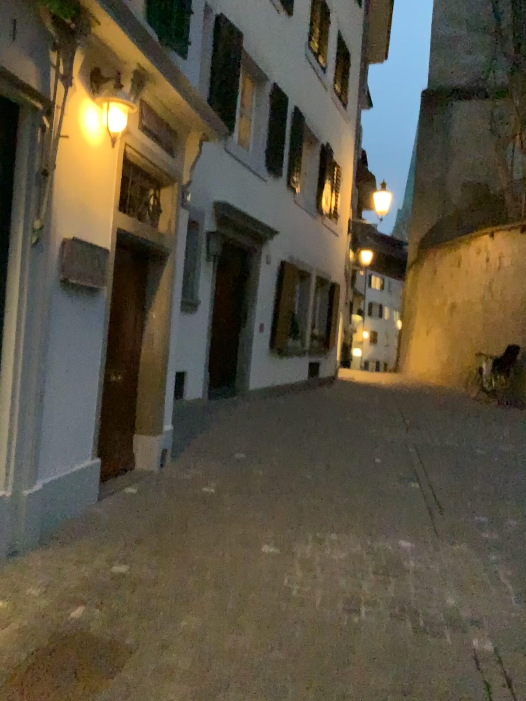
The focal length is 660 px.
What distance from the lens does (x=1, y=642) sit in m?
2.61

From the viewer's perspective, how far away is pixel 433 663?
2.78 metres

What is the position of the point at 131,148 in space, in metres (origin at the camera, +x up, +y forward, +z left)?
(1.37, 4.45, 0.89)

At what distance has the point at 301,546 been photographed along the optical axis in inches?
158

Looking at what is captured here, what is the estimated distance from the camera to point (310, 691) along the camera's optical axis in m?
2.47

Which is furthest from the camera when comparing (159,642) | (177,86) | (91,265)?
(177,86)

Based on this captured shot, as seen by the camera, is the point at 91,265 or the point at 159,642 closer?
the point at 159,642

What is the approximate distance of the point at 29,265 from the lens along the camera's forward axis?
138 inches

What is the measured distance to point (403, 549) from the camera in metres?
4.16

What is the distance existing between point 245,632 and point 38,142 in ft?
8.67

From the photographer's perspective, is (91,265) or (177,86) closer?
(91,265)

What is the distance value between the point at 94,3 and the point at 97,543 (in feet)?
9.61

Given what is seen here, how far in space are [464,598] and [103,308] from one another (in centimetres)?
280

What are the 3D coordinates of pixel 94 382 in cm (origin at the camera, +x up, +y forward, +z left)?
(-22, 447, 114)

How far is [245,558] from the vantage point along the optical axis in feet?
12.2

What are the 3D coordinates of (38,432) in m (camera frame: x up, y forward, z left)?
(-0.46, 3.72, 1.26)

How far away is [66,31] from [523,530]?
4.29 metres

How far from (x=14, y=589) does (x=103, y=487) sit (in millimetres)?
1709

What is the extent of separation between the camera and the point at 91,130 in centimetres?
396

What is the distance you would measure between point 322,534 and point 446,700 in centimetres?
182

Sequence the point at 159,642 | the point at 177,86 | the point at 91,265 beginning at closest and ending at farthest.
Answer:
1. the point at 159,642
2. the point at 91,265
3. the point at 177,86

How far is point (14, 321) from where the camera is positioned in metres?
3.47
